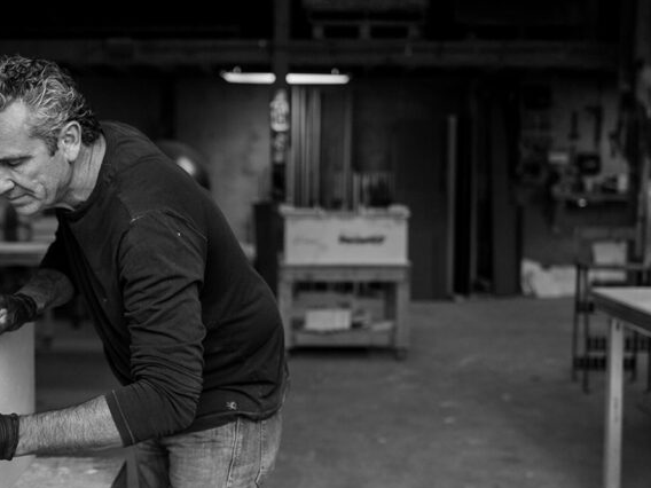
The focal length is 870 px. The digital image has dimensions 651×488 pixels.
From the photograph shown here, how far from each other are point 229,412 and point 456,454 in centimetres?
290

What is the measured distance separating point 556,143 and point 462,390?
529 cm

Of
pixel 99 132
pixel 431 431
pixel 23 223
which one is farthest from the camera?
pixel 23 223

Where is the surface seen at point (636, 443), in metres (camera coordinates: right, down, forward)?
(1.69, 1.08, 4.90)

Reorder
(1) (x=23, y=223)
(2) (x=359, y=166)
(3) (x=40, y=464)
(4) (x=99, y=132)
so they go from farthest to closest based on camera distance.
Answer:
1. (2) (x=359, y=166)
2. (1) (x=23, y=223)
3. (3) (x=40, y=464)
4. (4) (x=99, y=132)

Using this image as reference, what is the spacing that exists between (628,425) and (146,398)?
4.19 m

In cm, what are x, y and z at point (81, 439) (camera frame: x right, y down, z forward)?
(-49, 39, 172)

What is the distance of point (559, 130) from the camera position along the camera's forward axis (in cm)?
1049

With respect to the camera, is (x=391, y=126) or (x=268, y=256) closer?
(x=268, y=256)

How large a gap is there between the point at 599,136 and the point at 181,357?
968cm

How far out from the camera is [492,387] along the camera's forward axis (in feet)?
20.0

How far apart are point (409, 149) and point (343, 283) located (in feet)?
7.23

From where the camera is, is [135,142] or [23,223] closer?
[135,142]

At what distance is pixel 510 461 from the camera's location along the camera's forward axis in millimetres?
4596

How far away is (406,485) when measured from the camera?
423 centimetres

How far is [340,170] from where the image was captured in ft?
34.1

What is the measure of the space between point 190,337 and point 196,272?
0.14m

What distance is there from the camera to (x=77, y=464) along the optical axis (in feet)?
8.50

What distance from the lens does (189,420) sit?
1.75 metres

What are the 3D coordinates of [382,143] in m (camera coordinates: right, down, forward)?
(0.68, -1.21, 10.50)

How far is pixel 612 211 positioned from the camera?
35.3 ft

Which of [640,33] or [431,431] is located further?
[640,33]

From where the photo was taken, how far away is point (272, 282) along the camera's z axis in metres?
7.62
